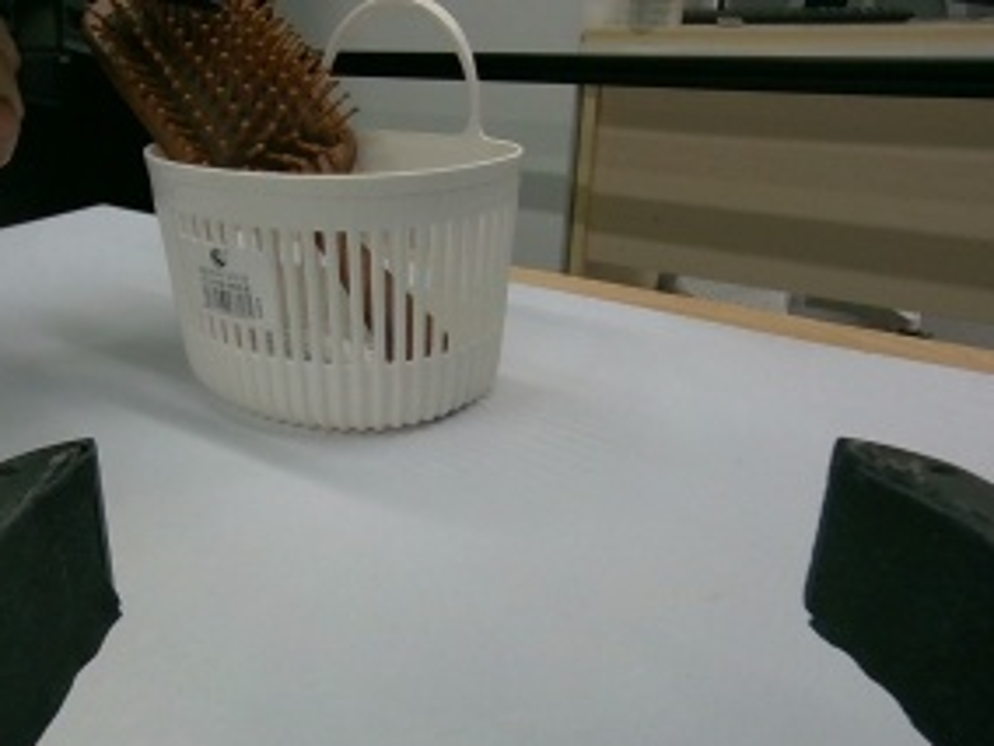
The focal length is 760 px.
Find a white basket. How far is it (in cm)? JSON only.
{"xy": [337, 271], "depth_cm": 27.2}
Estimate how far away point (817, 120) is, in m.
1.20
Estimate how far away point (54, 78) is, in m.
0.35
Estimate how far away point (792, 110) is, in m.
1.21
